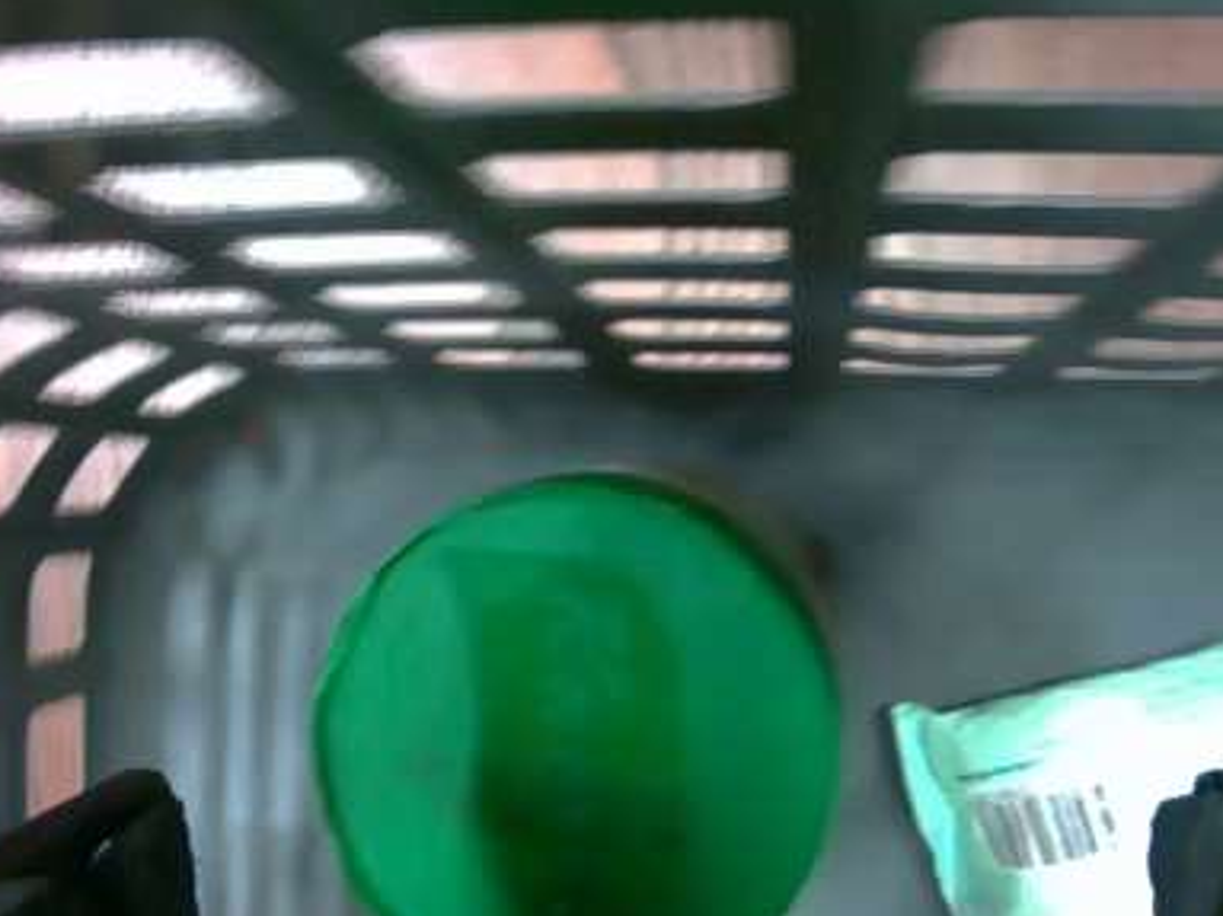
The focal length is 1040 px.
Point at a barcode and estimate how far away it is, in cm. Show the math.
Position in the image: (1045, 828)
Opposite edges: (986, 831), (1113, 823)
Size in pixels = sqrt((1113 - 986)^2 + (831 - 823)^2) = 127 px
Real size ≈ 2.1 cm
Distance from the camera = focal length * real size / size in pixels = 1040 * 2.1 / 127 = 17.2 cm
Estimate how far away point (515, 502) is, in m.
0.126
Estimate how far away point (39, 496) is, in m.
0.183
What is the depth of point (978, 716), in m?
0.193
